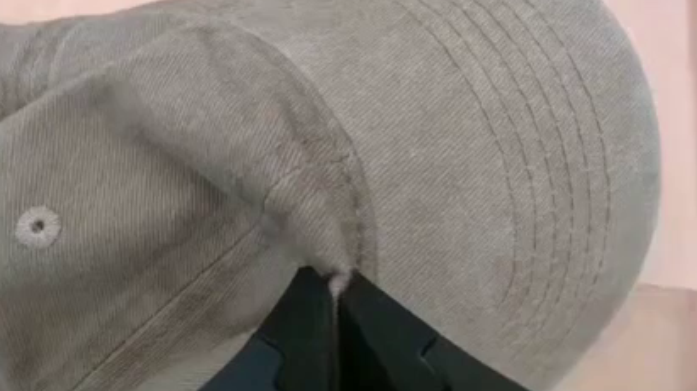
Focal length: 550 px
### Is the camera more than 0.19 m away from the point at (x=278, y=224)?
No.

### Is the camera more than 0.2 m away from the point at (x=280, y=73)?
No.

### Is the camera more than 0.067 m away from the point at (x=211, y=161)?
Yes.

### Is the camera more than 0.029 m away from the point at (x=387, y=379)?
Yes.

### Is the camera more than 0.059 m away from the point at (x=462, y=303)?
Yes.

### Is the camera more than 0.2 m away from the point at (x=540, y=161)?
No.

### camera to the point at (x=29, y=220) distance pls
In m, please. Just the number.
0.114

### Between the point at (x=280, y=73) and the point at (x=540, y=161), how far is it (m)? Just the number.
0.062

